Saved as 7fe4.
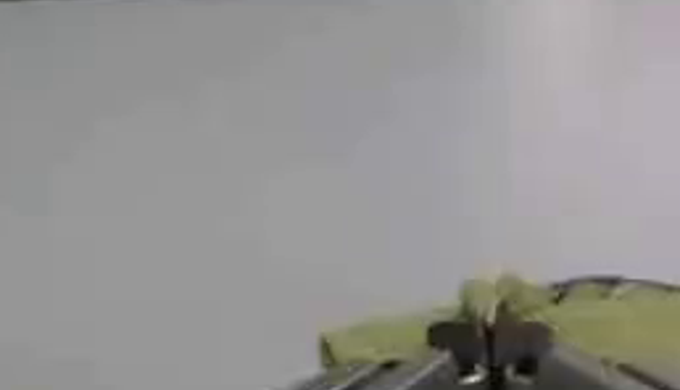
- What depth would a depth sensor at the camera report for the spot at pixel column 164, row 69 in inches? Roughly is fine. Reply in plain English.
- Somewhere near 18 in.
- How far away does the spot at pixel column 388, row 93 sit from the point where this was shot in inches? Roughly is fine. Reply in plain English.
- Estimated at 17 in.
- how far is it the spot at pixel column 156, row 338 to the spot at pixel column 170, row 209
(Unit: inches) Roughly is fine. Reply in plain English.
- That's roughly 3 in.
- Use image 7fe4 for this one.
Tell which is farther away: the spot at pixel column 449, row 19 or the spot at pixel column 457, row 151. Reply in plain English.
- Farther: the spot at pixel column 449, row 19
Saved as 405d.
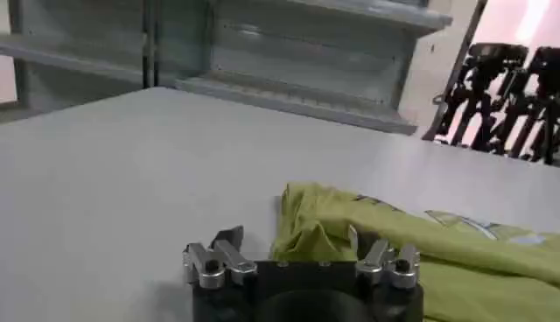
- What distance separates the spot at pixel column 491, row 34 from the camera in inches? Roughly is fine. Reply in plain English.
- About 55 in.
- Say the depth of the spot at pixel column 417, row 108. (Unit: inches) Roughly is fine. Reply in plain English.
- Roughly 54 in.
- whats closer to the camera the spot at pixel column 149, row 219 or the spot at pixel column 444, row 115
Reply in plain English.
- It looks like the spot at pixel column 149, row 219 is nearer.
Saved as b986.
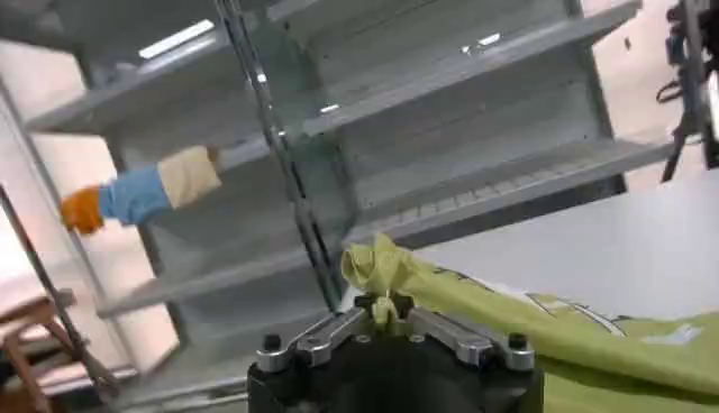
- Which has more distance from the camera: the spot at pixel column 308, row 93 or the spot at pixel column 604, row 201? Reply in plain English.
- The spot at pixel column 308, row 93 is the farther one.
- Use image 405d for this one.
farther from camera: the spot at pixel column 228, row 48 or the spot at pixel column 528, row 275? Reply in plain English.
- Looks like the spot at pixel column 228, row 48.
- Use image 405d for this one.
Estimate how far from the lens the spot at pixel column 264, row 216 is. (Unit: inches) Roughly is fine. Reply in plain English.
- I'd say 10 in.
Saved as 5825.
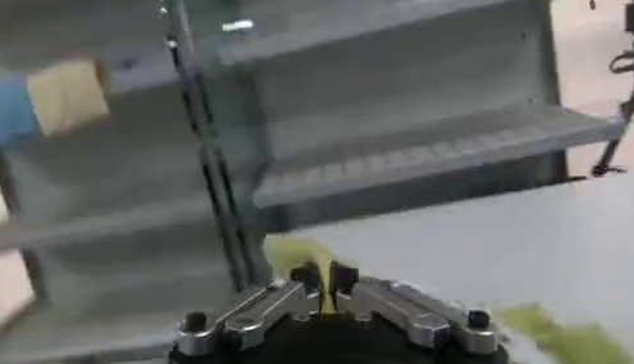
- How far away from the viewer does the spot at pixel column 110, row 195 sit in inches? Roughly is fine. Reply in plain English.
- The depth is 54 in.
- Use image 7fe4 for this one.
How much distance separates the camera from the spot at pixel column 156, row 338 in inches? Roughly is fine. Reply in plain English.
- I'd say 11 in.
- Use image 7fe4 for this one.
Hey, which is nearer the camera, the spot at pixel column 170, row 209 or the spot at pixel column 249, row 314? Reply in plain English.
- The spot at pixel column 249, row 314, by the look of it.
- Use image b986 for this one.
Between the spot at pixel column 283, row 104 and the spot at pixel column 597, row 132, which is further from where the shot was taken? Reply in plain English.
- It would be the spot at pixel column 597, row 132.
